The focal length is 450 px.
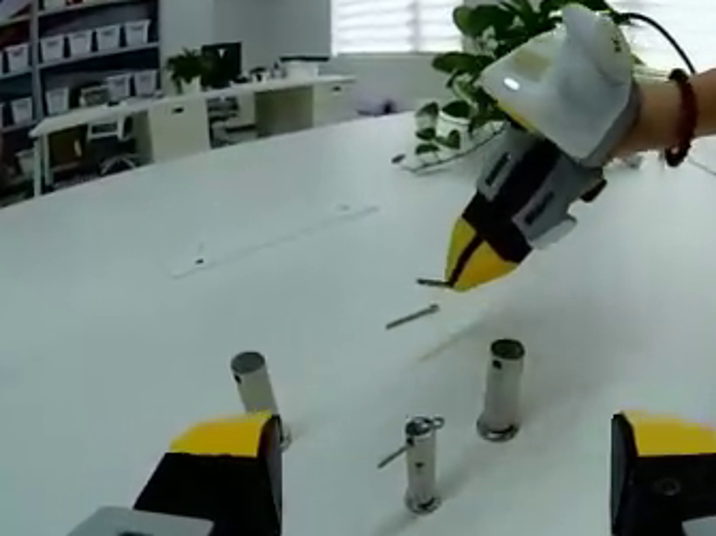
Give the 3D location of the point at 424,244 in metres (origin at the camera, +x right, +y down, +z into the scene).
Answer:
(0.075, -0.027, 0.509)

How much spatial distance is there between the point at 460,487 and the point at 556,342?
15.9 cm

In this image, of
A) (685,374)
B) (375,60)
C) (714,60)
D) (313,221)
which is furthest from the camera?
(375,60)

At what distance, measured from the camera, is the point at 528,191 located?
27.2 centimetres

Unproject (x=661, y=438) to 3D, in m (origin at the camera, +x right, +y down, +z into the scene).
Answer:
(0.065, 0.041, 0.079)

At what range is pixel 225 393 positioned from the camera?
0.31 meters

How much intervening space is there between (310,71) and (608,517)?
388.9 centimetres

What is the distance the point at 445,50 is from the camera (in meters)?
3.04

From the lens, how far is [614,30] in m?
0.17

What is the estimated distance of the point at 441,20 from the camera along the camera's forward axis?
116.77 inches

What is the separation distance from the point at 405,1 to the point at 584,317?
11.798ft

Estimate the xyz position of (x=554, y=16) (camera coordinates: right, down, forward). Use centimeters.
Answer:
(37.1, -49.4, 72.2)

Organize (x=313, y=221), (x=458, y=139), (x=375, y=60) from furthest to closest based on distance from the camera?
(x=375, y=60) → (x=458, y=139) → (x=313, y=221)

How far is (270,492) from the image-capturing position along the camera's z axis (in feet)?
0.29

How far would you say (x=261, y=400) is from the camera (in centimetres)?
24.3

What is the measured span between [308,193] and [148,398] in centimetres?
45.8

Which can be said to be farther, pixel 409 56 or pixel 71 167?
pixel 71 167

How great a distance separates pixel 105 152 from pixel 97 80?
0.92 metres

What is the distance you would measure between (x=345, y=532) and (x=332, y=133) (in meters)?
1.05

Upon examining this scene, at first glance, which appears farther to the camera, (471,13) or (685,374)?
(471,13)

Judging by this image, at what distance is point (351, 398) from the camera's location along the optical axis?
11.85 inches

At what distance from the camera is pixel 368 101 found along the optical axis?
12.612 feet

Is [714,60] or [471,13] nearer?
[471,13]
